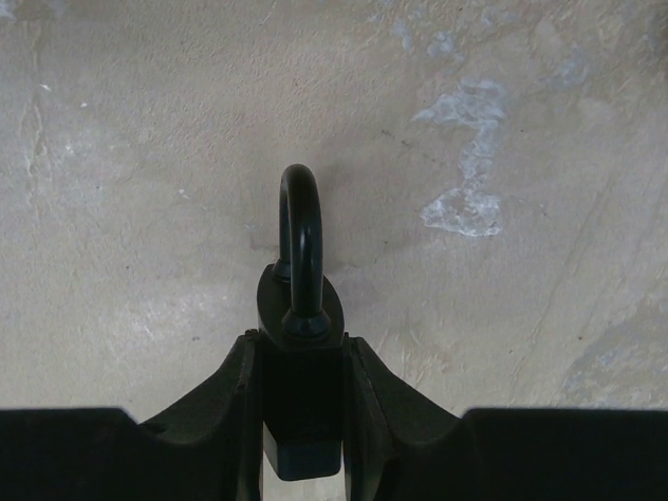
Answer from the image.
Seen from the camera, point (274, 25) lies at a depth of 145 millimeters.
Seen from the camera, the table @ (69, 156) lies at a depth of 150 millimeters.
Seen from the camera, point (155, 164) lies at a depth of 155 millimeters.
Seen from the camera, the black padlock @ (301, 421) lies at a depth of 124 millimeters.
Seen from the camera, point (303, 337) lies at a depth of 124 millimeters.
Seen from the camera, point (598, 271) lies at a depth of 197 millimeters.
